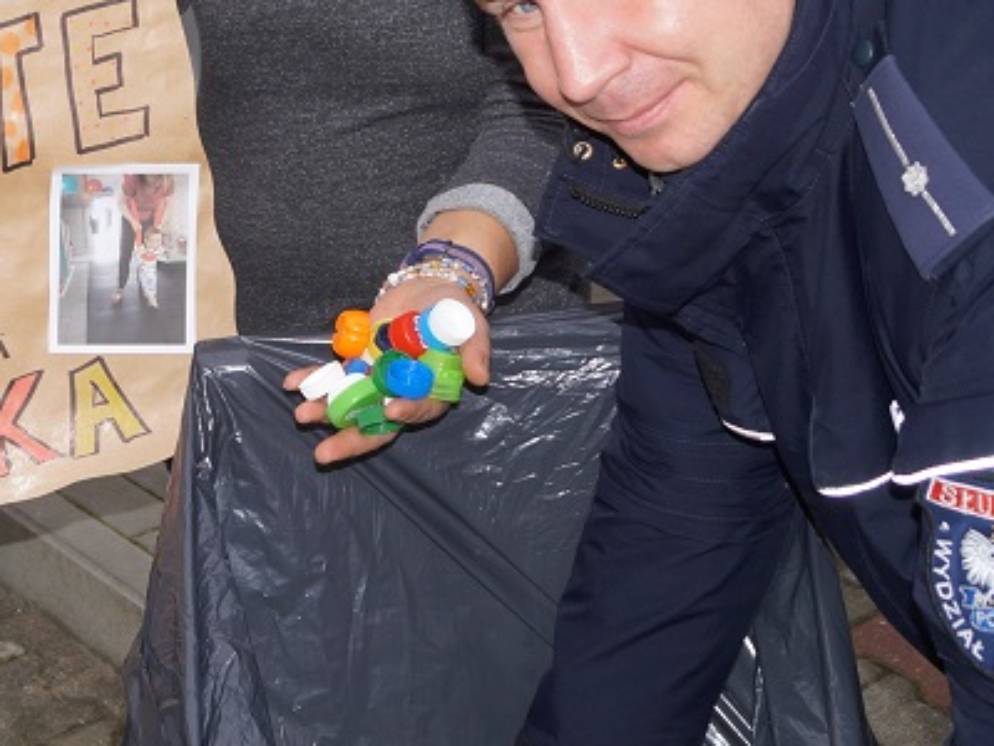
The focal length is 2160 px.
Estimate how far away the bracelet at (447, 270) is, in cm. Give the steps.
Endpoints: (387, 275), (498, 296)
True size ≈ 6.9 cm
Apparent size = sqrt((498 - 387)^2 + (296 - 275)^2) = 113 px
Distance from the camera = focal length * true size / apparent size = 2160 * 6.9 / 113 = 131.9 cm
